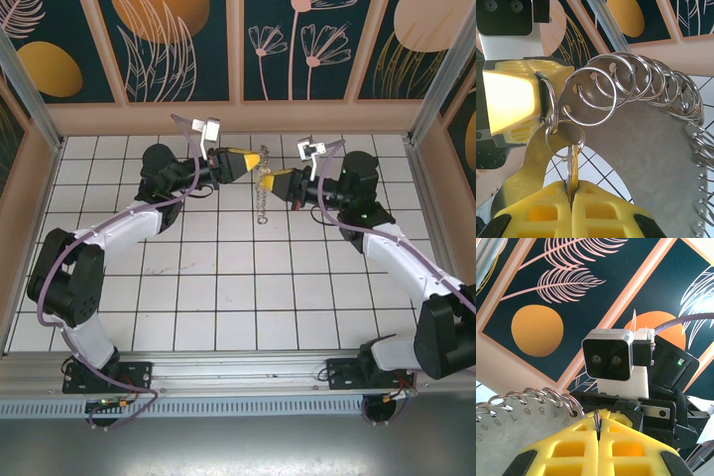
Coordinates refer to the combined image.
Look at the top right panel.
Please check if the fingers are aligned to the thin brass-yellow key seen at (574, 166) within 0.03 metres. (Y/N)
Y.
